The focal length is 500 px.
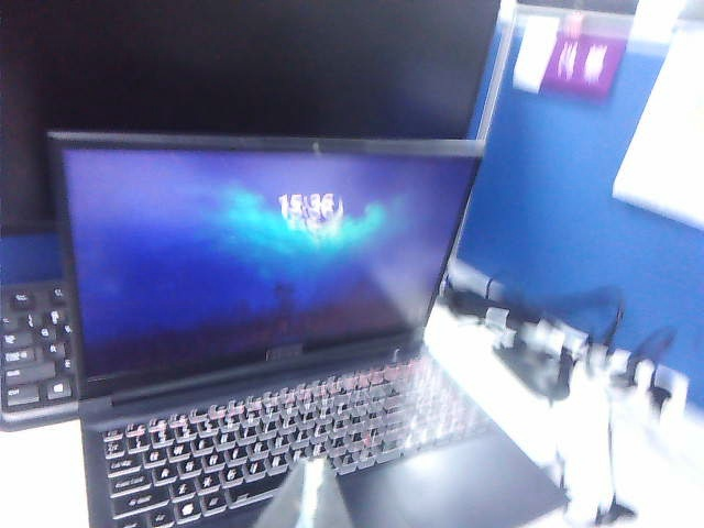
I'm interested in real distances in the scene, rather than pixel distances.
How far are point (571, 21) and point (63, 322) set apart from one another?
2.576 feet

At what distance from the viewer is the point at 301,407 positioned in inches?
18.29

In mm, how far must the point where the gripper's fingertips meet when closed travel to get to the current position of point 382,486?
342

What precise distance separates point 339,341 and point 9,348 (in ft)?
0.988

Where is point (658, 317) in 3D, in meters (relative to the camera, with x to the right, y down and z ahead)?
(0.419, 0.073, 0.709)

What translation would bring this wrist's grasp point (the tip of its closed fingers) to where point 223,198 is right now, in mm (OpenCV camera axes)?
(-95, -89, 285)

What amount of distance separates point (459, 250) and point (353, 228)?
23.61 inches

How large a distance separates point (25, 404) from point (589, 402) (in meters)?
0.567

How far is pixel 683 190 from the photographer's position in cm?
66.0

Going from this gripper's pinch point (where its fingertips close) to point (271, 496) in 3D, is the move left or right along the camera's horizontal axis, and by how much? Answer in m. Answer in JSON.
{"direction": "left", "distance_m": 0.059}

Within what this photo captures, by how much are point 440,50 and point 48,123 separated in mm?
416

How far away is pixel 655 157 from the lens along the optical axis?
684mm

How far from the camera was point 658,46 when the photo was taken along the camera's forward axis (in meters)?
0.661

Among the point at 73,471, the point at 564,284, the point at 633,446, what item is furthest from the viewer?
the point at 564,284

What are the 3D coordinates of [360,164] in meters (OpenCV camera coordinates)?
(-0.001, -0.085, 0.421)

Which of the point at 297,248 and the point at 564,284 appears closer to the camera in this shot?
the point at 297,248

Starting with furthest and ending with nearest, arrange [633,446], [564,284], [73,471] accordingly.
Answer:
[564,284], [633,446], [73,471]

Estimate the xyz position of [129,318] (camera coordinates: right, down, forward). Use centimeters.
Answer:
(-18.4, 4.2, 39.8)

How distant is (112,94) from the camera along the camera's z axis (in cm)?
42.7

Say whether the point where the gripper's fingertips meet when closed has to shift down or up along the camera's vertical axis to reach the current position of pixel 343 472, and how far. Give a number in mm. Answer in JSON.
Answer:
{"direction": "down", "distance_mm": 131}

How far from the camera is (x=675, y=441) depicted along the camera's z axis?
0.581 meters

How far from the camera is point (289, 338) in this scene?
1.618 feet

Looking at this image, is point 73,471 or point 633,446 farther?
point 633,446

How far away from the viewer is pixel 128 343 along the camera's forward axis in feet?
1.343

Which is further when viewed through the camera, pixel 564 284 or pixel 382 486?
pixel 564 284

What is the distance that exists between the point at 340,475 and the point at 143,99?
36.3cm

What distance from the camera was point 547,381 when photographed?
559 millimetres
